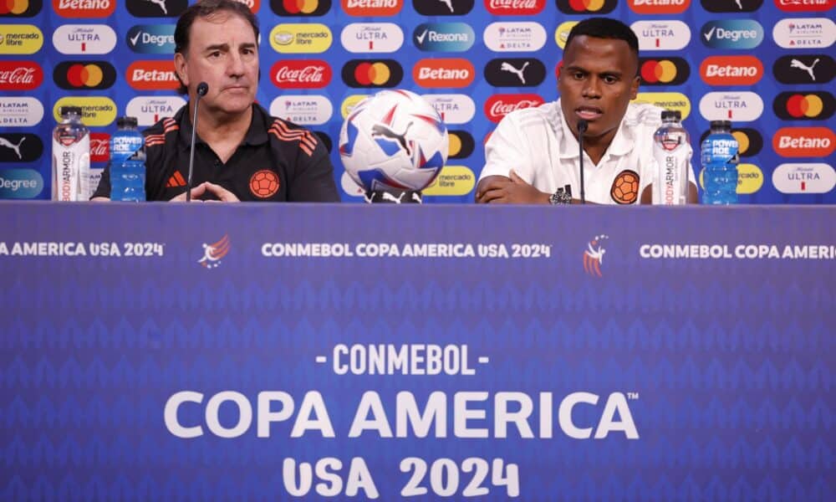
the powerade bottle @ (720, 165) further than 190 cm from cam Yes.
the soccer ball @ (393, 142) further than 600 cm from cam No.
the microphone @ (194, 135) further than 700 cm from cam No.
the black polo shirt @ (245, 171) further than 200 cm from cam Yes.
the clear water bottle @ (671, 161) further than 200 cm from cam Yes.
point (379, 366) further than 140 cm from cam Yes.
